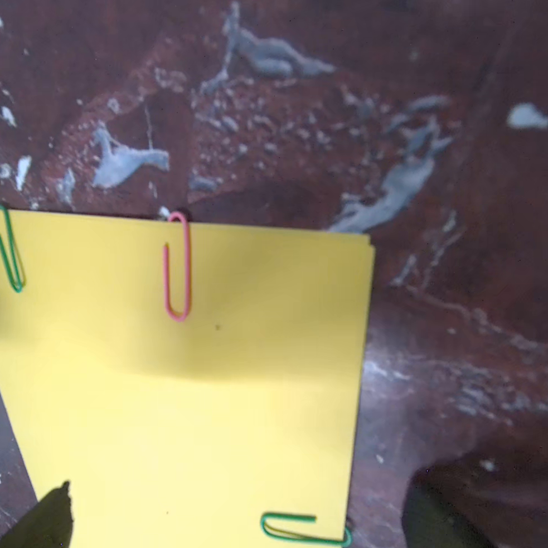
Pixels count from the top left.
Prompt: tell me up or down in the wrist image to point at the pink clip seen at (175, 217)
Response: Up, in the camera frame.

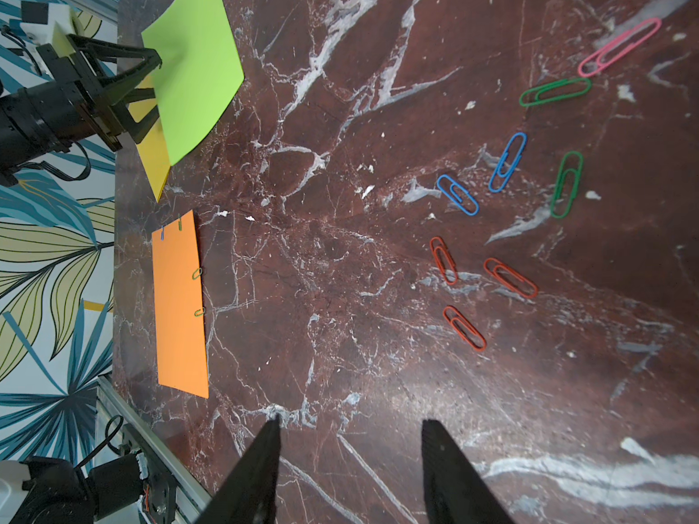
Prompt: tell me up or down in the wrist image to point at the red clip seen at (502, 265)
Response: Up, in the camera frame.

